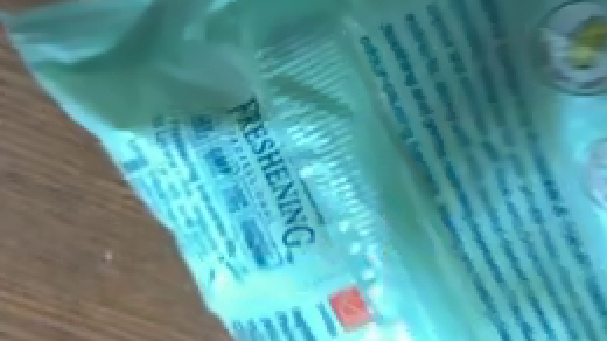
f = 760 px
the spot at (451, 171) depth from viewpoint (inches): 3.7
point-to-point distance the mint-green wipes packet seen at (458, 199)–the spot at (596, 52) (inches): 1.0
the mint-green wipes packet seen at (458, 199) depth value (inches): 3.8
est. distance the spot at (451, 171) to the spot at (393, 185) (inches): 0.3
more remote of the spot at (101, 290) and the spot at (491, 33): spot at (101, 290)
the spot at (596, 52) depth (inches): 3.6
depth at the spot at (393, 185) (inches): 3.7
Euclidean the spot at (491, 33)–the spot at (521, 220) (inches): 1.0
